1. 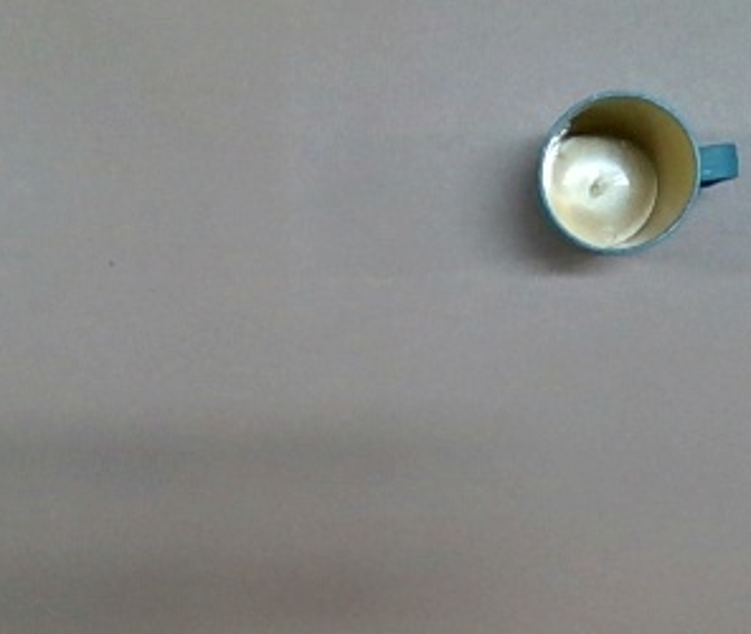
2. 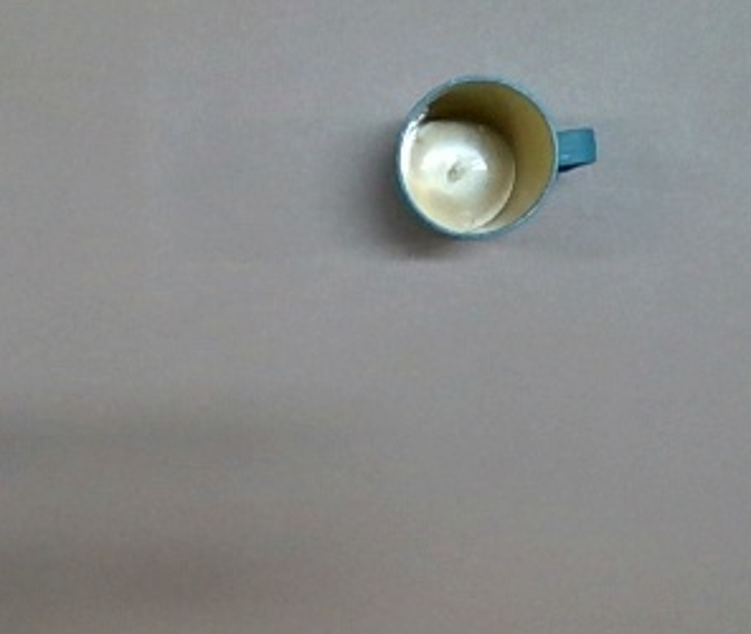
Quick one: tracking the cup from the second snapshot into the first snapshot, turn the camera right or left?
Right
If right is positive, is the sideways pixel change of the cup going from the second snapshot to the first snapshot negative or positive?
Positive
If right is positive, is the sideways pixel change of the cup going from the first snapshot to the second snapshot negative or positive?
Negative
